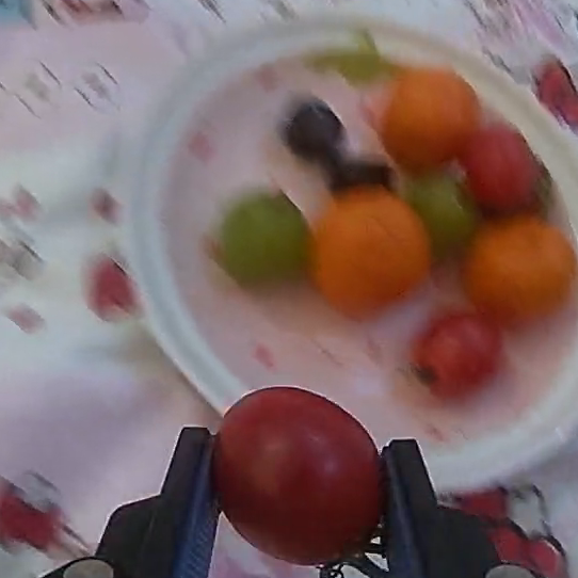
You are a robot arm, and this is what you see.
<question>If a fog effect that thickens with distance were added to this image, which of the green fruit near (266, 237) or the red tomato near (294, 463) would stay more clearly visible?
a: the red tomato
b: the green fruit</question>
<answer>a</answer>
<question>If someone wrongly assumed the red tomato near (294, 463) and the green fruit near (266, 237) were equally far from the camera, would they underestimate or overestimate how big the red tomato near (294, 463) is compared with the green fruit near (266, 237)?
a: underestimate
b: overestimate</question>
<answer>b</answer>
